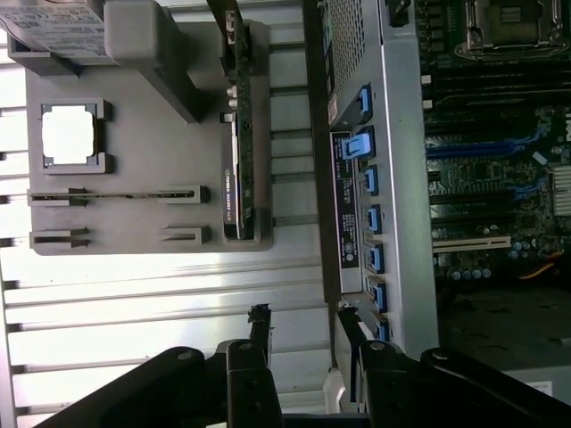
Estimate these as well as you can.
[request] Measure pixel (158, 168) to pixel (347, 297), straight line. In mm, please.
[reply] Roughly 204 mm.
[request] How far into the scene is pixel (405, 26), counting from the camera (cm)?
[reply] That's 15.5 cm.
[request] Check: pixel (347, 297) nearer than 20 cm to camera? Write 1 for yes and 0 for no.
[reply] 0
